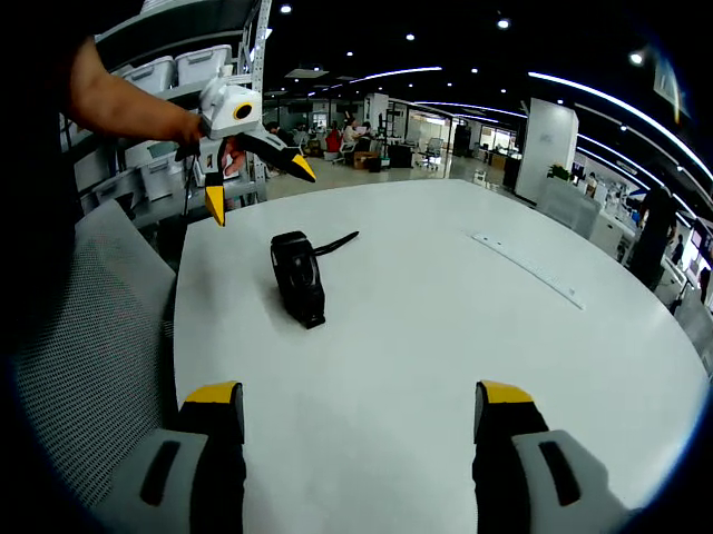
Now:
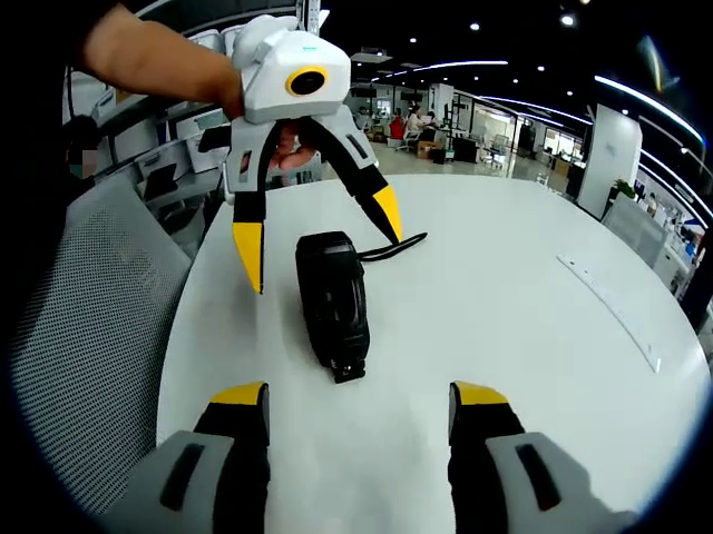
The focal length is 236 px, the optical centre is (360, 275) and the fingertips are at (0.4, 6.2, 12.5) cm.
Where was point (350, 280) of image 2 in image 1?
[308, 256]
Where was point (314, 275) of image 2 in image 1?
[287, 255]
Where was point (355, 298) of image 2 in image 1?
[313, 268]
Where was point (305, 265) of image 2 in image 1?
[279, 250]
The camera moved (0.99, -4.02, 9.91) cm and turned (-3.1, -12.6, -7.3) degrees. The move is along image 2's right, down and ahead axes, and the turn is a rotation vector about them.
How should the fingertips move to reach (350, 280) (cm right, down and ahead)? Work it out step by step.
Match in image 1: (308, 256)
Lens distortion: small
Without the rotation = (308, 256) rotated by (3.1, 12.6, 7.3) degrees = (364, 241)
Disparity in y = 241 - 280 = -39 px
Pixels from centre = 241 - 275 = -34 px
Depth = (focal length * move down - pixels from centre * move ahead) / disparity = (236 * (-4.02) - (-34) * 9.91) / (-39) = (-948.72 - (-336.94)) / (-39) = -611.78 / (-39) = 15.7 cm
Right of the camera = (x - centre x) * depth / focal length = (350 - 360) * 15.7 / 236 = -0.7 cm
Down from the camera = (y - centre y) * depth / focal length = (280 - 275) * 15.7 / 236 = 0.3 cm
From the fingertips = (right, down, depth) - fingertips = (-0.7, 0.3, 15.7) - (0.4, 6.2, 12.5) = (-1.1, -5.9, 3.2) cm
Between the fingers? no
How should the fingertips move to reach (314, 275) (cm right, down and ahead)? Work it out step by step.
Match in image 1: (287, 255)
Lens distortion: small
Without the rotation = (287, 255) rotated by (3.1, 12.6, 7.3) degrees = (344, 238)
Disparity in y = 238 - 275 = -37 px
Pixels from centre = 238 - 275 = -37 px
Depth = (focal length * move down - pixels from centre * move ahead) / disparity = (236 * (-4.02) - (-37) * 9.91) / (-37) = (-948.72 - (-366.67)) / (-37) = -582.05 / (-37) = 15.7 cm
Right of the camera = (x - centre x) * depth / focal length = (314 - 360) * 15.7 / 236 = -3.1 cm
Down from the camera = (y - centre y) * depth / focal length = (275 - 275) * 15.7 / 236 = 0.0 cm
From the fingertips = (right, down, depth) - fingertips = (-3.1, 0.0, 15.7) - (0.4, 6.2, 12.5) = (-3.5, -6.2, 3.2) cm
Between the fingers? no
